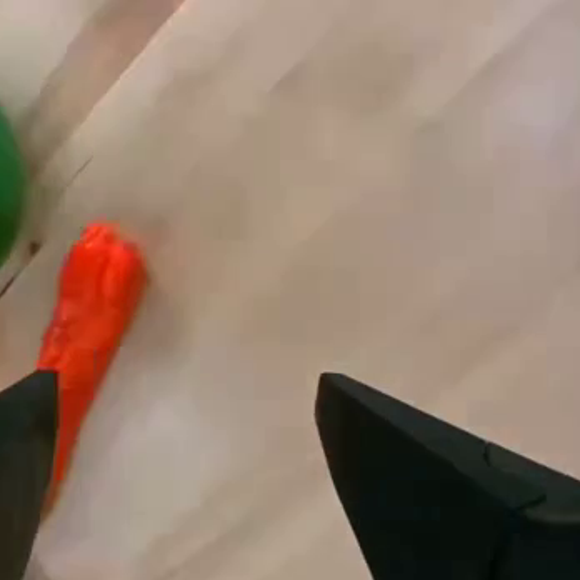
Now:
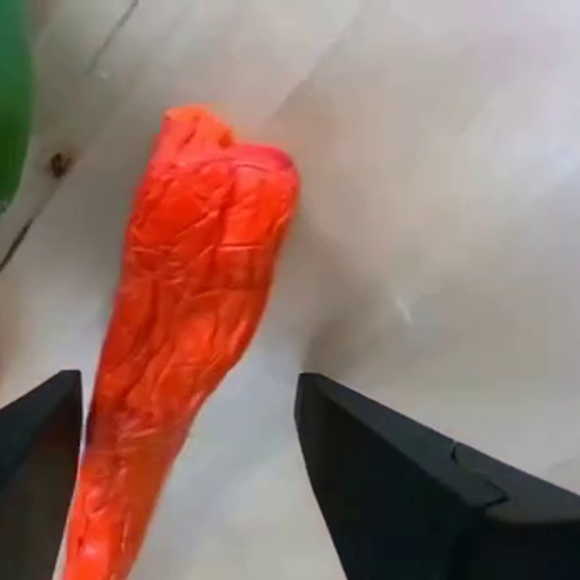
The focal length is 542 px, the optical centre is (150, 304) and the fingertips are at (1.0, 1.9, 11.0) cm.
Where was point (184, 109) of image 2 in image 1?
[93, 225]
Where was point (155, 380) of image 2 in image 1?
[68, 353]
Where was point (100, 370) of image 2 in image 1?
[42, 352]
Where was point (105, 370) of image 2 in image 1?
[46, 351]
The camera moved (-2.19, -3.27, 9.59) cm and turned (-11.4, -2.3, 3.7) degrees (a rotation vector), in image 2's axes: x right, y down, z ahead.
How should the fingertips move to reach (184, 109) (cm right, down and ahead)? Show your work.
Match in image 1: (93, 225)
Lens distortion: small
Without the rotation = (93, 225) rotated by (11.4, 2.3, -3.7) degrees = (104, 114)
Shift in x = 104 - 184 = -80 px
Pixels from centre = 104 - 150 = -46 px
Depth = (focal length * move right - pixels from centre * move ahead) / shift = (542 * (-2.19) - (-46) * 9.59) / (-80) = (-1186.98 - (-441.14)) / (-80) = -745.84 / (-80) = 9.3 cm
Right of the camera = (x - centre x) * depth / focal length = (184 - 150) * 9.3 / 542 = 0.6 cm
Down from the camera = (y - centre y) * depth / focal length = (109 - 304) * 9.3 / 542 = -3.3 cm
Offset = (right, down, depth) - fingertips = (0.6, -3.3, 9.3) - (1.0, 1.9, 11.0) = (-0.4, -5.2, -1.7) cm
Would the fingertips close on that exact spot? no
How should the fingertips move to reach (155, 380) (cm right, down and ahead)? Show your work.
Match in image 1: (68, 353)
Lens distortion: small
Without the rotation = (68, 353) rotated by (11.4, 2.3, -3.7) degrees = (90, 249)
Shift in y = 249 - 380 = -131 px
Pixels from centre = 249 - 304 = -55 px
Depth = (focal length * move down - pixels from centre * move ahead) / shift = (542 * (-3.27) - (-55) * 9.59) / (-131) = (-1772.34 - (-527.45)) / (-131) = -1244.89 / (-131) = 9.5 cm
Right of the camera = (x - centre x) * depth / focal length = (155 - 150) * 9.5 / 542 = 0.1 cm
Down from the camera = (y - centre y) * depth / focal length = (380 - 304) * 9.5 / 542 = 1.3 cm
Offset = (right, down, depth) - fingertips = (0.1, 1.3, 9.5) - (1.0, 1.9, 11.0) = (-0.9, -0.6, -1.5) cm
Would the fingertips close on that exact spot? maybe
